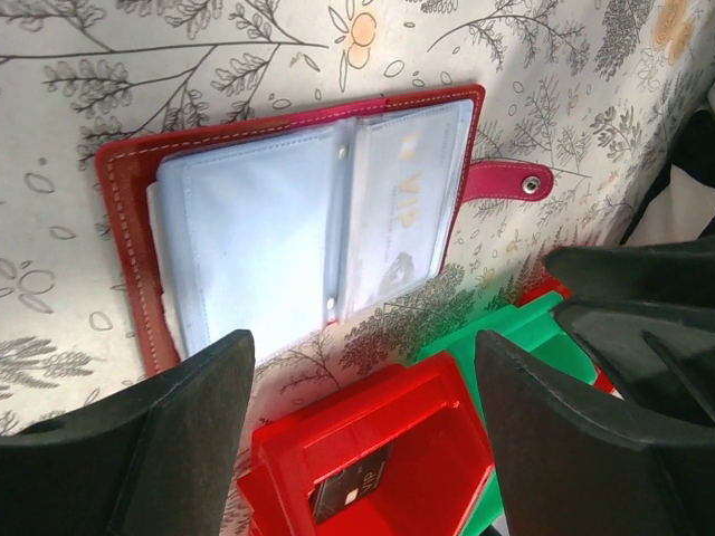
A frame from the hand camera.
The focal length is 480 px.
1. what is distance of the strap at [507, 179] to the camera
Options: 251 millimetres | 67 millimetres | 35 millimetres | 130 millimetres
251 millimetres
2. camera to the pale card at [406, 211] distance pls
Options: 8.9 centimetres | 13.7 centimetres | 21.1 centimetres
21.1 centimetres
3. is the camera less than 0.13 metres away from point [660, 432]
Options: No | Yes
Yes
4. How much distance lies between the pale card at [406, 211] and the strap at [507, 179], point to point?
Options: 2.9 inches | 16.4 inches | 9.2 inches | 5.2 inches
2.9 inches
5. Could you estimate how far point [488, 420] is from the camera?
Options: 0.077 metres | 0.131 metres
0.131 metres
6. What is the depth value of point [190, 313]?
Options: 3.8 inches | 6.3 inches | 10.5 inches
6.3 inches
